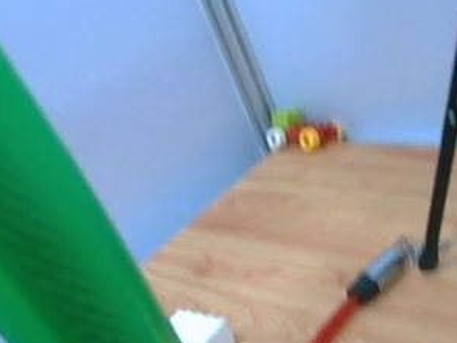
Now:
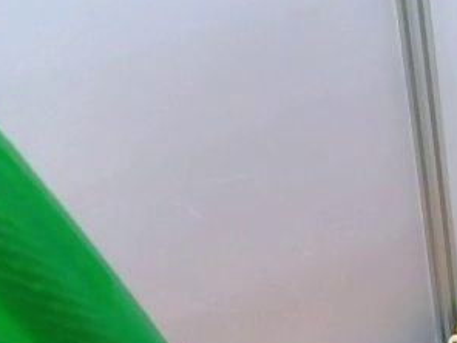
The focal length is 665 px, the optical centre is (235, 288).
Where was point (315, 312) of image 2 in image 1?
[119, 138]
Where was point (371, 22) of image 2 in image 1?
out of view
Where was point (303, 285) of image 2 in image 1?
[95, 109]
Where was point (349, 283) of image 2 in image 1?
[147, 99]
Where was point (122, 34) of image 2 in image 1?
out of view
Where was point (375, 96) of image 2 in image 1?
out of view
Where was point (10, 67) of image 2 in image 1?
out of view
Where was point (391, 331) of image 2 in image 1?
[209, 144]
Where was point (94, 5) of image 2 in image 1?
out of view
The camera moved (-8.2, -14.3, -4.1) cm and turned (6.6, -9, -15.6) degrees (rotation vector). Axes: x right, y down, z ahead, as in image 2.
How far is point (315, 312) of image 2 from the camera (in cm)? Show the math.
Match in image 1: (119, 138)
Lens distortion: small
Without the rotation = (119, 138) rotated by (-6.6, 9, 15.6) degrees = (258, 206)
Parallax in y = 206 - 312 = -106 px
Pixels from centre = 206 - 288 = -82 px
Depth = (focal length * move down - pixels from centre * move ahead) / parallax = (665 * (-14.3) - (-82) * (-4.1)) / (-106) = (-9509.5 - 336.2) / (-106) = -9845.7 / (-106) = 92.9 cm
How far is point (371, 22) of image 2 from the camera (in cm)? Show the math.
Match in image 1: out of view, so can't triangulate
Depth ~ 84.9 cm
